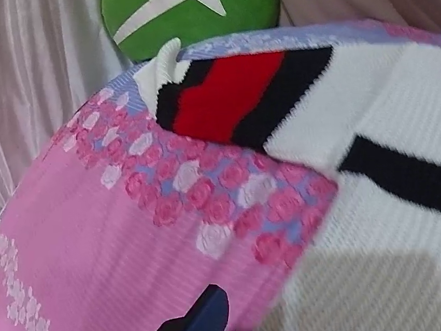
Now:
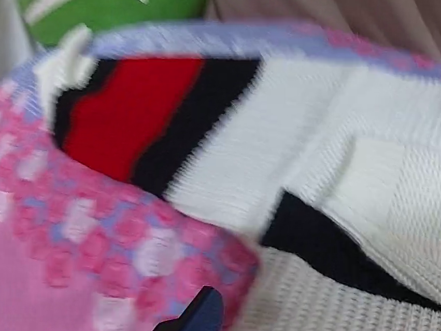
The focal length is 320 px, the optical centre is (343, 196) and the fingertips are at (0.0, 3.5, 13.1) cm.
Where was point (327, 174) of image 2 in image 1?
[389, 121]
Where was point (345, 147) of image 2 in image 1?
[402, 102]
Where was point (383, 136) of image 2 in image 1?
[433, 93]
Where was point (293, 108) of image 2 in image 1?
[360, 79]
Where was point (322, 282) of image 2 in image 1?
[388, 200]
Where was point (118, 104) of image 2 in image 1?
[216, 89]
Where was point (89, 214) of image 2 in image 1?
[195, 170]
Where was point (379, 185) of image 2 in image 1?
[432, 129]
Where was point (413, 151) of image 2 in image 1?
out of view
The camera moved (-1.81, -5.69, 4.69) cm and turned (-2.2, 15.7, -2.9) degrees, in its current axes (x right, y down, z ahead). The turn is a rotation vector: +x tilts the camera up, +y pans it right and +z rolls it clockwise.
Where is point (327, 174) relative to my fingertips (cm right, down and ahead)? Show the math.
In image 1: (389, 121)
Lens distortion: small
With the camera's turn undone = (389, 121) rotated by (2.2, -15.7, 2.9) degrees = (305, 108)
Shift in y = 108 - 174 = -66 px
Pixels from centre = 108 - 196 = -88 px
Depth = (focal length * move down - pixels from centre * move ahead) / shift = (320 * (-5.69) - (-88) * 4.69) / (-66) = (-1820.8 - (-412.72)) / (-66) = -1408.08 / (-66) = 21.3 cm
Right of the camera = (x - centre x) * depth / focal length = (327 - 343) * 21.3 / 320 = -1.1 cm
Down from the camera = (y - centre y) * depth / focal length = (174 - 196) * 21.3 / 320 = -1.5 cm
From the fingertips = (right, down, depth) - fingertips = (-1.1, -1.5, 21.3) - (0.0, 3.5, 13.1) = (-1.1, -5.0, 8.2) cm
Between the fingers? no
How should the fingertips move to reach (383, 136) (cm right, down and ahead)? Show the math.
In image 1: (433, 93)
Lens distortion: too large to triangulate
Estimated depth ~ 23.2 cm
Right of the camera = (x - centre x) * depth / focal length = (383 - 343) * 23.2 / 320 = 2.9 cm
Down from the camera = (y - centre y) * depth / focal length = (136 - 196) * 23.2 / 320 = -4.3 cm
From the fingertips = (right, down, depth) - fingertips = (2.9, -4.3, 23.2) - (0.0, 3.5, 13.1) = (2.9, -7.8, 10.1) cm
Between the fingers? no
